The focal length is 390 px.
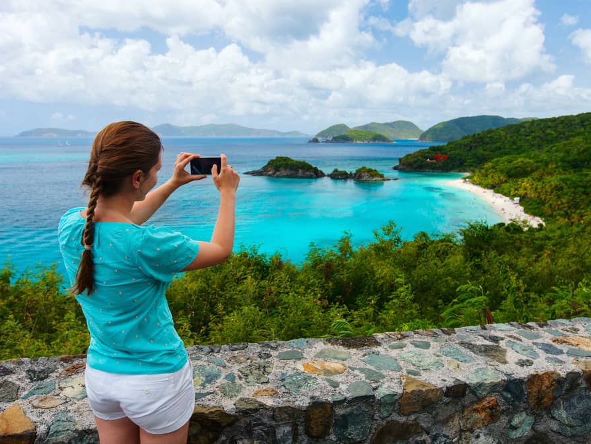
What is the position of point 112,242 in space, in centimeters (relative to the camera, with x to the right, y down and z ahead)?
(-57, 6, 119)

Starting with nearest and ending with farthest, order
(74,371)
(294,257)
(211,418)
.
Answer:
(211,418) < (74,371) < (294,257)

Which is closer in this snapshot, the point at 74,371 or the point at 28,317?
the point at 74,371

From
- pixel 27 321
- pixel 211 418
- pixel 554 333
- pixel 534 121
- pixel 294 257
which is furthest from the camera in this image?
pixel 534 121

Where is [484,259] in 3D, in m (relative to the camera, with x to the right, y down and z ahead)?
(4.73, 0.95, 9.94)

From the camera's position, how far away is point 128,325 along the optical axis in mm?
1290

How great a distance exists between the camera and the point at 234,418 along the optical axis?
214 cm

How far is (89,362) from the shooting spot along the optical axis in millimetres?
1386

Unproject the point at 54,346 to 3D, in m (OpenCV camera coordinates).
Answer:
(-2.69, 1.38, 4.25)

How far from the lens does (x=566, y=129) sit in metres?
65.7

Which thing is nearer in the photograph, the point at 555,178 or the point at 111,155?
the point at 111,155

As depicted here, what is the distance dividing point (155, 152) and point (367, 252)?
9234mm

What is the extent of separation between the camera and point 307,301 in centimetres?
547

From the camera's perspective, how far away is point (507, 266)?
913cm

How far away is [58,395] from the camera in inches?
90.1

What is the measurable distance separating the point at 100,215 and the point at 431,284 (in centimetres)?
731

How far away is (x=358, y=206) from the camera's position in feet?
145

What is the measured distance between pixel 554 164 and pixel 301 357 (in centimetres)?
4650

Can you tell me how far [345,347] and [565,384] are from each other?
1.45 meters

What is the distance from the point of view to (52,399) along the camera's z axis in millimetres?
2247

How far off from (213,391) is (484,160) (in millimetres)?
71751

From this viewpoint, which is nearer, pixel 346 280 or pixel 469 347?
pixel 469 347

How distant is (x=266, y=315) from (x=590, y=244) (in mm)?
10674
